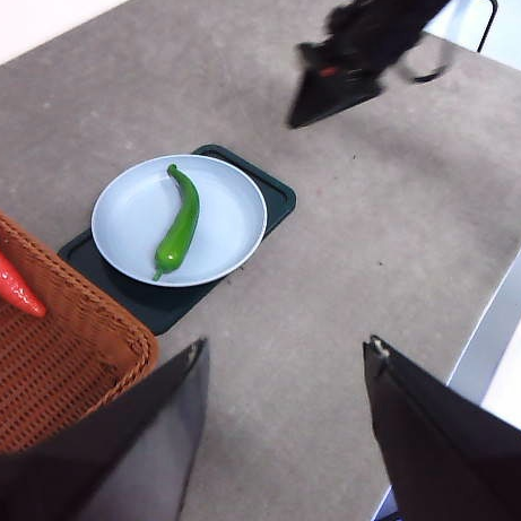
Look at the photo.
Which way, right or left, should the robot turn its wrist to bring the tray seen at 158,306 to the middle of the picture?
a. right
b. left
b
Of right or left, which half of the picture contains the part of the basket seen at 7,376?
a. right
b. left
b
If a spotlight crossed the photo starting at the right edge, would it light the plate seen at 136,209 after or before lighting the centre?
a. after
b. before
a
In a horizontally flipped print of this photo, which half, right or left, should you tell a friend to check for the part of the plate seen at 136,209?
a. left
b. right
b
